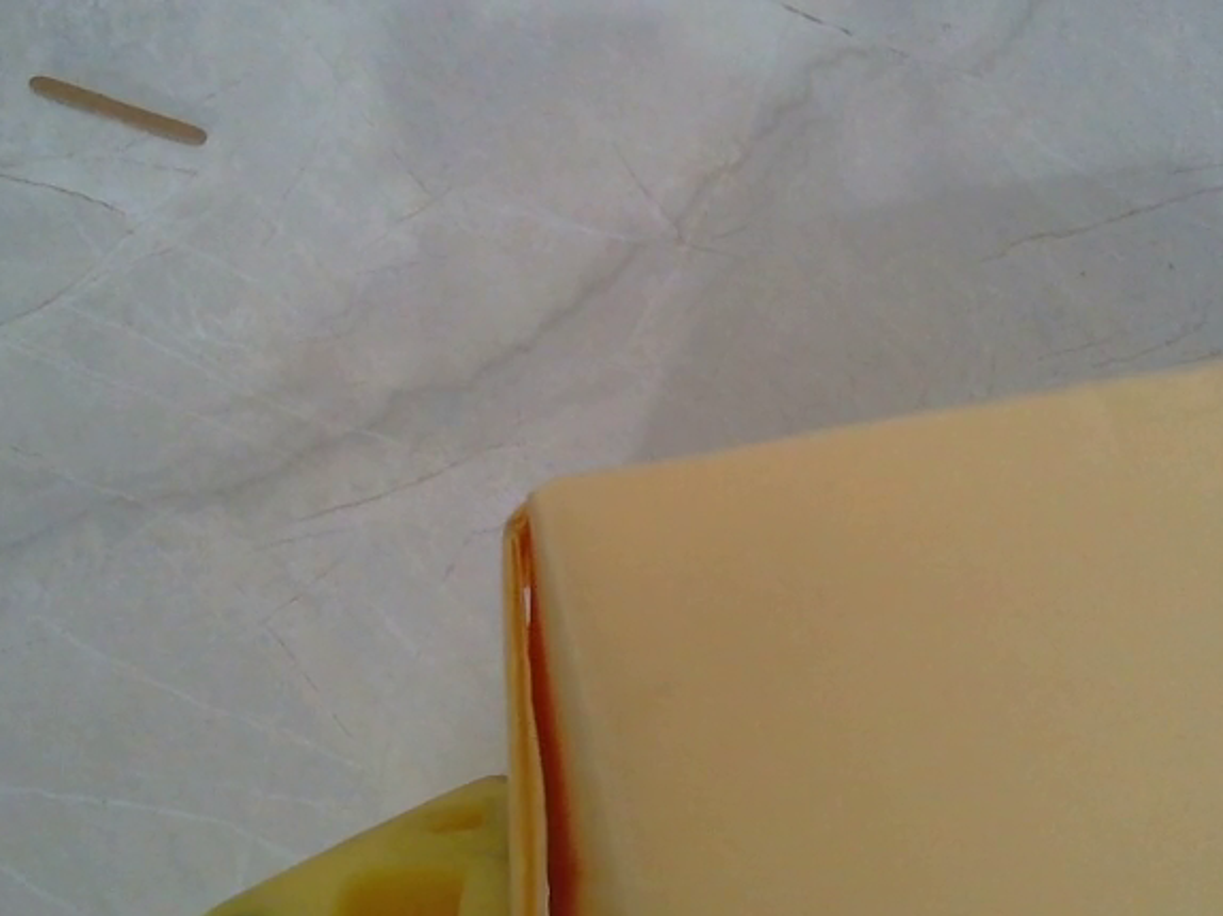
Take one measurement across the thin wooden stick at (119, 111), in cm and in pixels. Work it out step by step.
Actual size: about 4.1 cm
Edge pixels: (28, 81), (204, 139)
Size in the image = sqrt((204 - 28)^2 + (139 - 81)^2) = 185 px
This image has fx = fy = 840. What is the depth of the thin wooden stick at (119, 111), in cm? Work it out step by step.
Depth = focal length * actual size / size in the image = 840 * 4.1 / 185 = 18.6 cm
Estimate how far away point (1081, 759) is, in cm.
11.3
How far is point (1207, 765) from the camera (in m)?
0.113
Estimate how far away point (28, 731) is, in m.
0.149
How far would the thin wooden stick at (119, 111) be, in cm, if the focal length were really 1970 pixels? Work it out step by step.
Depth = focal length * actual size / size in the image = 1970 * 4.1 / 185 = 43.7 cm
